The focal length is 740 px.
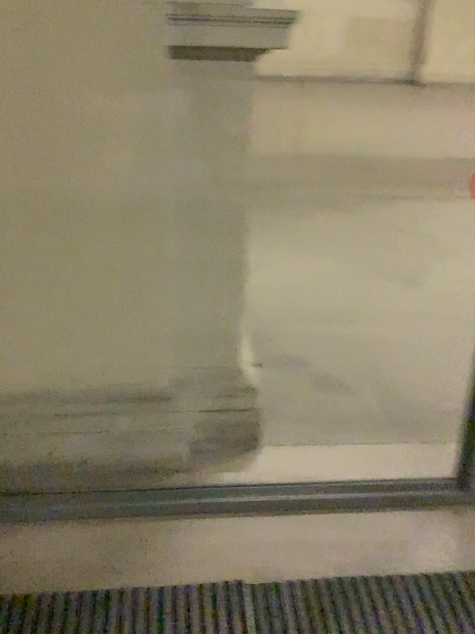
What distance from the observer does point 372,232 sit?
13.8ft

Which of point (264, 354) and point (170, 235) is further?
point (264, 354)

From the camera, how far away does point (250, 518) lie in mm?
2077

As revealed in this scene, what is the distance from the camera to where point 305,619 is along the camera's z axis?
1.79 meters

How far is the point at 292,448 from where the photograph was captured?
239cm

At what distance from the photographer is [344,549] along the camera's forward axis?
200 centimetres

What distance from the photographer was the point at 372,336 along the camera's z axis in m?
3.09

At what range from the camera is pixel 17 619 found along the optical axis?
1.78 meters

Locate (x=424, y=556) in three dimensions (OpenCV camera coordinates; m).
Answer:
(0.50, 0.63, 1.99)

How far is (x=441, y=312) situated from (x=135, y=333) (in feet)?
5.48

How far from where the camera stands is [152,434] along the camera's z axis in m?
2.27

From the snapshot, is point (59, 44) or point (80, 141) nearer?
point (59, 44)

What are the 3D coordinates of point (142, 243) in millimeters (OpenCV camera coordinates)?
(-262, -205, 2038)

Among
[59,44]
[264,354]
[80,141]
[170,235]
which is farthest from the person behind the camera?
[264,354]

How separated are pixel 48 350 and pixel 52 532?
1.63 feet

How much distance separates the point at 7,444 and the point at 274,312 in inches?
55.2

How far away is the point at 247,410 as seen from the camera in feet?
7.82

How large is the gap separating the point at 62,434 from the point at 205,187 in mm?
850

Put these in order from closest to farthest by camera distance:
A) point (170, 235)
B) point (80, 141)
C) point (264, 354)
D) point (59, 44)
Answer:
point (59, 44) → point (80, 141) → point (170, 235) → point (264, 354)

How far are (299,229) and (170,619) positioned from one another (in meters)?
2.77

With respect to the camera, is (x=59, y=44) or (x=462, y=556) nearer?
(x=59, y=44)

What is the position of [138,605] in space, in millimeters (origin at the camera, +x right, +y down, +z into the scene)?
(-235, 687, 1817)

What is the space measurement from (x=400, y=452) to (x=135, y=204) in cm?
118
